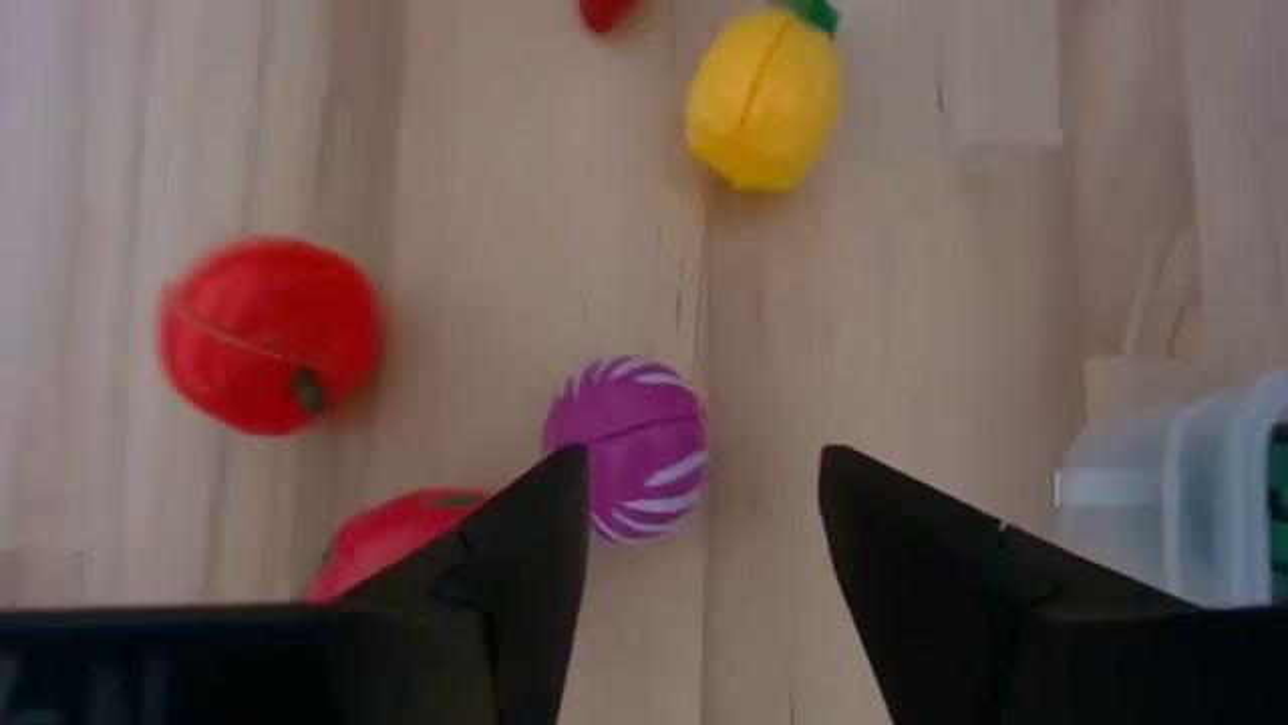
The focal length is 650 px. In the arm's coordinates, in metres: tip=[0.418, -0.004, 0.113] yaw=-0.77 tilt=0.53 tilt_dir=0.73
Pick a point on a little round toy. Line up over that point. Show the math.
Little round toy: at (626, 444)
Going straight down, the gripper lands at: (677, 485)
Gap right in the image ≈ -0.014 m
Gap up in the image ≈ 0.012 m
Image right, in the arm's axes = (cos(yaw), sin(yaw)) = (cos(-0.77), sin(-0.77)) = (0.718, -0.696)
Image up, in the arm's axes = (-sin(yaw), cos(yaw)) = (0.696, 0.718)
Move = gap right × image right + gap up × image up = -0.014 × (0.718, -0.696) + 0.012 × (0.696, 0.718) = (-0.002, 0.018) m
New position = tip + move = (0.418, -0.004) + (-0.002, 0.018) = (0.416, 0.014) m
Length of the move = √((-0.002)² + 0.018²) = 0.018 m
Already lined up (within 0.02 m)? 0.018 < 0.02, so yes
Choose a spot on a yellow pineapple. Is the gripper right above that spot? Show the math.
Yellow pineapple: at (765, 95)
Going straight down, the gripper lands at: (677, 485)
Gap right in the image ≈ 0.027 m
Gap up in the image ≈ 0.114 m
Image right, in the arm's axes = (cos(yaw), sin(yaw)) = (cos(-0.77), sin(-0.77)) = (0.718, -0.696)
Image up, in the arm's axes = (-sin(yaw), cos(yaw)) = (0.696, 0.718)
Move = gap right × image right + gap up × image up = 0.027 × (0.718, -0.696) + 0.114 × (0.696, 0.718) = (0.099, 0.063) m
New position = tip + move = (0.418, -0.004) + (0.099, 0.063) = (0.517, 0.059) m
Length of the move = √(0.099² + 0.063²) = 0.117 m
Lined up (within 0.02 m)? 0.117 ≥ 0.02, so no
